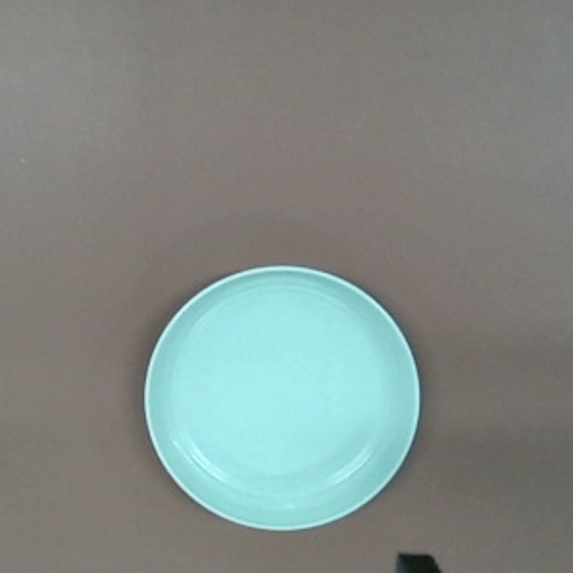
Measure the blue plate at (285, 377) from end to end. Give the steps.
Real span: about 19.9 cm
Opposite edges: (145, 398), (418, 398)
Span in pixels = 418 - 145 = 273 px
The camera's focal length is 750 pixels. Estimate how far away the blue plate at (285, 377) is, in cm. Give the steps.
Depth = focal length * real span / span in pixels = 750 * 19.9 / 273 = 54.7 cm
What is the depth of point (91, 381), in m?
0.569
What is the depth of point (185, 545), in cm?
58.9
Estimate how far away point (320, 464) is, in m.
0.570
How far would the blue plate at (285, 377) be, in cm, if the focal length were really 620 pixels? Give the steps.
Depth = focal length * real span / span in pixels = 620 * 19.9 / 273 = 45.2 cm
